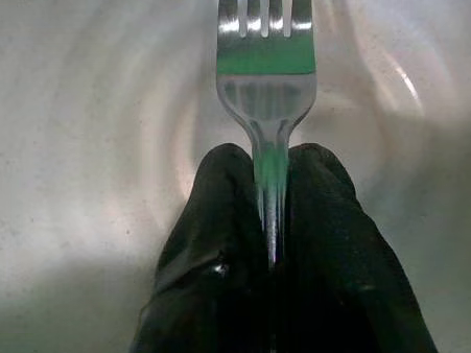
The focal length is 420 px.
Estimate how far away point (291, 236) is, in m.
0.070
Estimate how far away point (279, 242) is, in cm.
7.5
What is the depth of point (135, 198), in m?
0.121
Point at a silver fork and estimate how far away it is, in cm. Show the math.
Position in the image: (265, 79)
Edge pixels: (216, 78), (315, 78)
Span in pixels = 315 - 216 = 99 px
Real span ≈ 2.5 cm
Depth = focal length * real span / span in pixels = 420 * 2.5 / 99 = 10.6 cm
